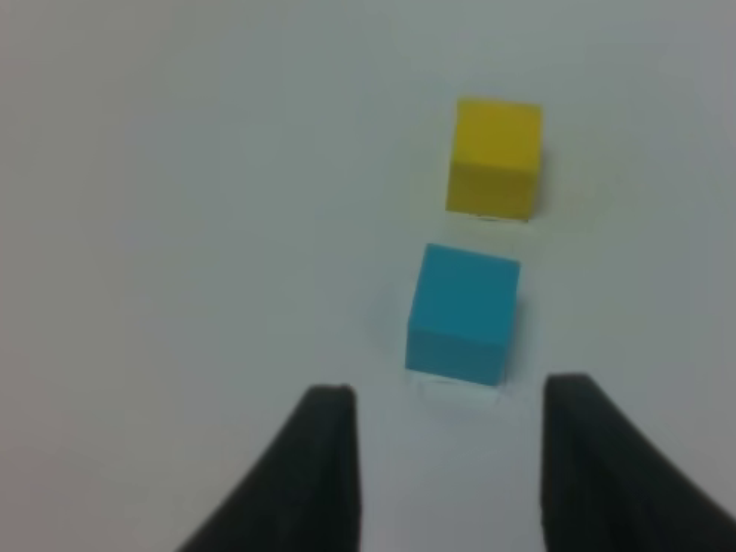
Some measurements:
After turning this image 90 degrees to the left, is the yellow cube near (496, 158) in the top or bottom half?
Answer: Top.
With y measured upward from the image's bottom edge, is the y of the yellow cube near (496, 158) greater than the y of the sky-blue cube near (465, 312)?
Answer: Yes.
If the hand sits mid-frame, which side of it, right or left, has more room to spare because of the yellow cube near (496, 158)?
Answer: Left.
